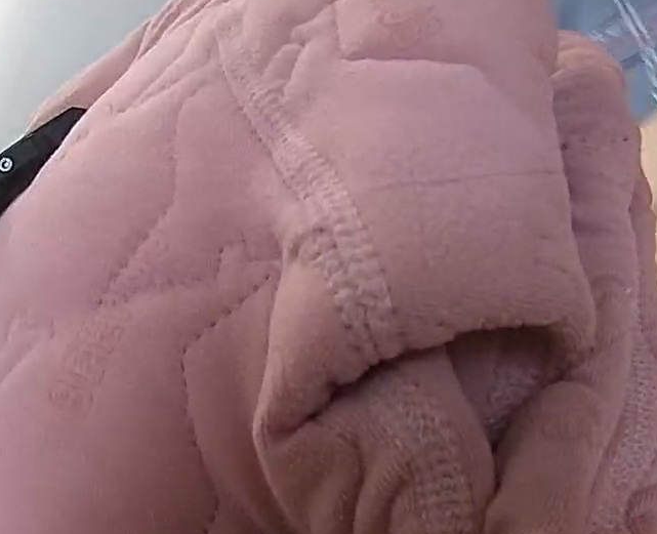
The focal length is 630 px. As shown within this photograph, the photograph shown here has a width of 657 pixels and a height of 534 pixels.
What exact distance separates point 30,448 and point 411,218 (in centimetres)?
9.2

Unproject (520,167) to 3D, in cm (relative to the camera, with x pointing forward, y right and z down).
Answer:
(8.9, 2.7, -1.5)

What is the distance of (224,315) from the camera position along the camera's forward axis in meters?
0.106

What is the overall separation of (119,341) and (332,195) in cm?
5.3

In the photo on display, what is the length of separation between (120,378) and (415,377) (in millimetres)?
60

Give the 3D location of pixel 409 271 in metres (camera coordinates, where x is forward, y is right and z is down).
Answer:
(0.081, 0.010, 0.001)

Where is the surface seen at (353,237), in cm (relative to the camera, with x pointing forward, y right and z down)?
(8.4, 0.3, -0.4)

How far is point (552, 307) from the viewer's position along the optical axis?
0.082 metres

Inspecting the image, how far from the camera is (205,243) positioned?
113 mm

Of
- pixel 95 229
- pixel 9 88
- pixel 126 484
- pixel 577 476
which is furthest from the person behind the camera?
pixel 9 88

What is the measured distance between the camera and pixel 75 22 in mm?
1605

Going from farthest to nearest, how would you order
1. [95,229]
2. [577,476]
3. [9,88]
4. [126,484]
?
[9,88], [95,229], [126,484], [577,476]

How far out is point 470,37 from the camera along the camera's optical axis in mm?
103

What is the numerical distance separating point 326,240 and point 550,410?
39 millimetres

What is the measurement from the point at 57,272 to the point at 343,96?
0.075 meters

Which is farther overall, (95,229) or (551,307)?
(95,229)

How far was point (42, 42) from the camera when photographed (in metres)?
1.687

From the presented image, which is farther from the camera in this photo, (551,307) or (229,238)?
(229,238)

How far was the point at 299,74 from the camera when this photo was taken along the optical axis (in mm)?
112

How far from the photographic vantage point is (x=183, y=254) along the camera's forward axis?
0.379ft

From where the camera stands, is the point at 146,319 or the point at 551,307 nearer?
the point at 551,307

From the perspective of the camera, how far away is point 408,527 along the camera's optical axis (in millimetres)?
77
